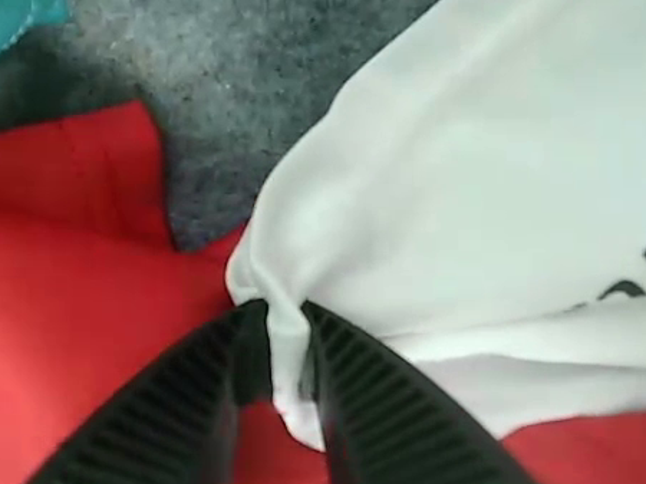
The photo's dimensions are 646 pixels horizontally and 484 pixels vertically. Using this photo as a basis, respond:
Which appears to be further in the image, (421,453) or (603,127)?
(603,127)

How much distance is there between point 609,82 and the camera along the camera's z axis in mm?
128

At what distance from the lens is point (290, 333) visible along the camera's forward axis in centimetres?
12.7

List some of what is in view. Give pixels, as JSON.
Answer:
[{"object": "flat red fabric shirt", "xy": [20, 293]}]

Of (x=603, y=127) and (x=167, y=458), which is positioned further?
(x=603, y=127)

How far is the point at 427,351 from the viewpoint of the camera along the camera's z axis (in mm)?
144

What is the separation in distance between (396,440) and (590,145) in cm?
7.5

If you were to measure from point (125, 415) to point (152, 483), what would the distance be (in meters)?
0.01

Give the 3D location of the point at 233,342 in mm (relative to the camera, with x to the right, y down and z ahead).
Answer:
(-16, 18, 116)

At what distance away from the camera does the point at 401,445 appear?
93 millimetres

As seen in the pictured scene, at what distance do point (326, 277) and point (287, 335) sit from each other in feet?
0.06

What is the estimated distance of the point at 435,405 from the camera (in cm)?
10.0

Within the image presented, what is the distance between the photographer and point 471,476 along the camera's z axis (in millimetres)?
87

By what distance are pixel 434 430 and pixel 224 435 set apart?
3.2 cm

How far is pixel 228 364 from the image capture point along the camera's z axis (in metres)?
0.11

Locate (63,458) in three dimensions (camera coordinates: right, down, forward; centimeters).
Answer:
(-3.4, 2.9, 8.8)

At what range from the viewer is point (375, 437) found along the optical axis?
9.6 centimetres
